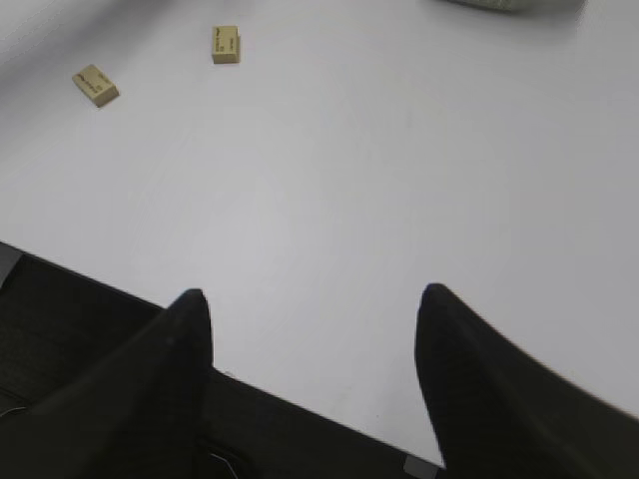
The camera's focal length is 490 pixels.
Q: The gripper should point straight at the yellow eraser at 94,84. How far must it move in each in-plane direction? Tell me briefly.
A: Shift it 173 mm left and 9 mm up.
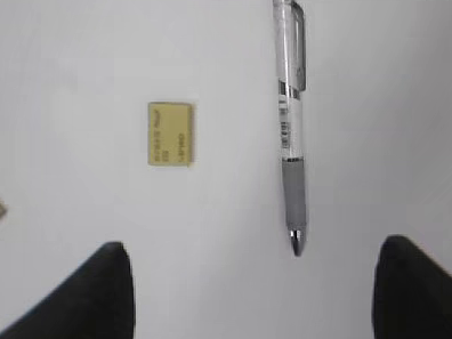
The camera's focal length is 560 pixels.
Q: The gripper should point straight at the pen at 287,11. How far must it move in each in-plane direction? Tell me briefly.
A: Shift it 19 mm right and 27 mm up.
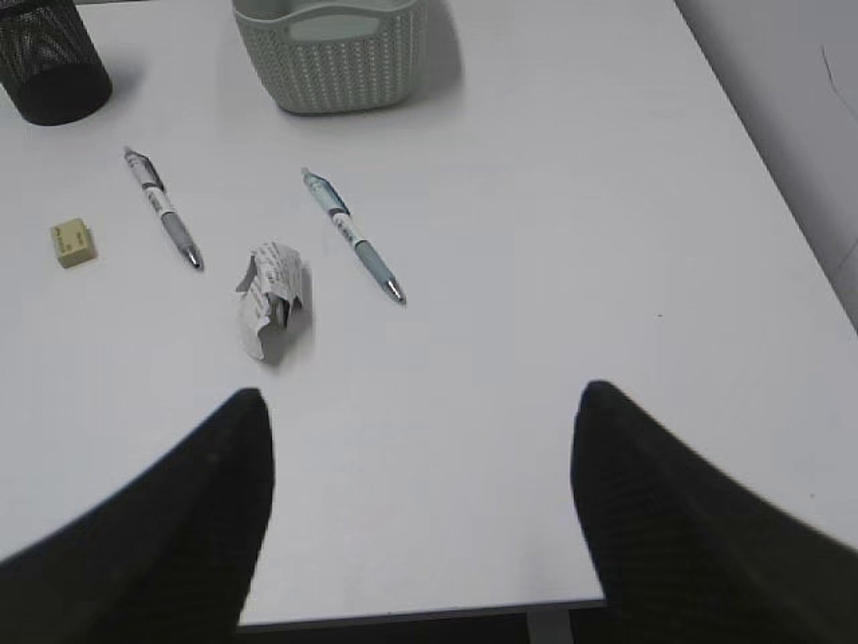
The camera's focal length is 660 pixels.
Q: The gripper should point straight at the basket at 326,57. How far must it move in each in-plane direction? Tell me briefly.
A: Shift it 64 mm left and 33 mm up.
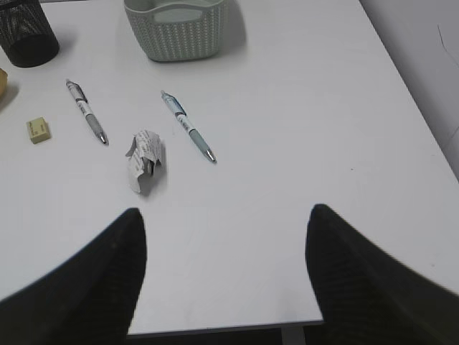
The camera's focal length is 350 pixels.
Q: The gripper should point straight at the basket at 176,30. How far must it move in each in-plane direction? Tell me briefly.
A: Shift it 63 mm left and 33 mm up.
